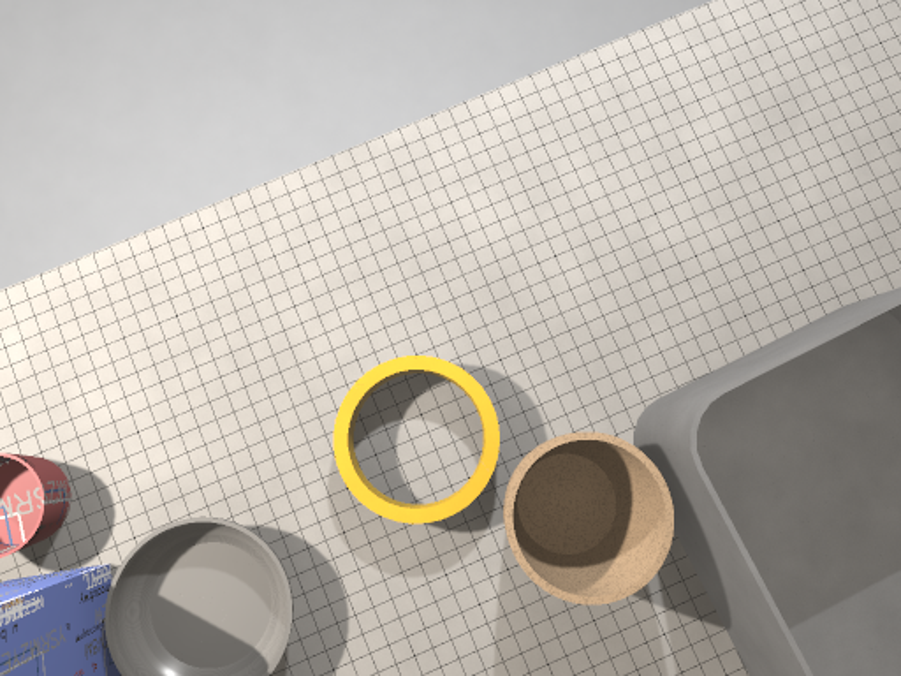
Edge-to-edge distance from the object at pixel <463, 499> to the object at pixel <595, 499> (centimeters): 1.1
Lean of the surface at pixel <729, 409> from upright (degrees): 90
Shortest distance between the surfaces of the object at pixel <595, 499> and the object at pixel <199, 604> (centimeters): 12.0
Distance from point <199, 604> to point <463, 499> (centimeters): 16.0
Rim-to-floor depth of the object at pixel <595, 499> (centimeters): 6.8
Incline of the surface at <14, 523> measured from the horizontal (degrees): 0
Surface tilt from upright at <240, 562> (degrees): 89
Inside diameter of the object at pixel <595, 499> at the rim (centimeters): 7.4
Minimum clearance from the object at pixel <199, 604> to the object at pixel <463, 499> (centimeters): 5.2
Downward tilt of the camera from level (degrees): 82
